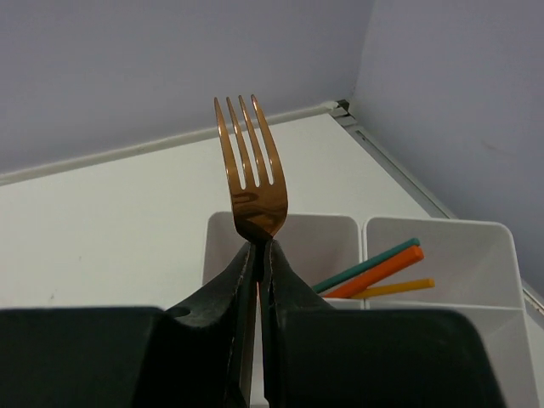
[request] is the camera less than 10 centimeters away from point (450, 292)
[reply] no
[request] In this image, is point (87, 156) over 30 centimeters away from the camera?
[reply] yes
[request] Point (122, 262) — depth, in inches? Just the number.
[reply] 13.3
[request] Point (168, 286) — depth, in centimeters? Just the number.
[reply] 32.0
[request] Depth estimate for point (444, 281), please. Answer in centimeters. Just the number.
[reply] 23.4
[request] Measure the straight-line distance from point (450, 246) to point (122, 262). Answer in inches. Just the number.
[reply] 11.6
